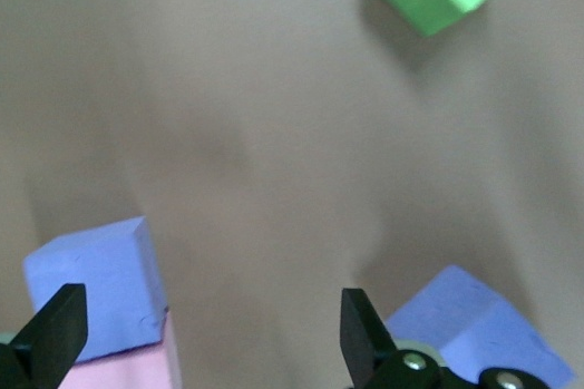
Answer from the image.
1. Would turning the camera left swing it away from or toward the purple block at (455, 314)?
Away from
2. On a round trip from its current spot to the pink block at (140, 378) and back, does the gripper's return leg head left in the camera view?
No
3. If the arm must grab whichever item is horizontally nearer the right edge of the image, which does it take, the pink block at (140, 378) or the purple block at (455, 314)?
The purple block
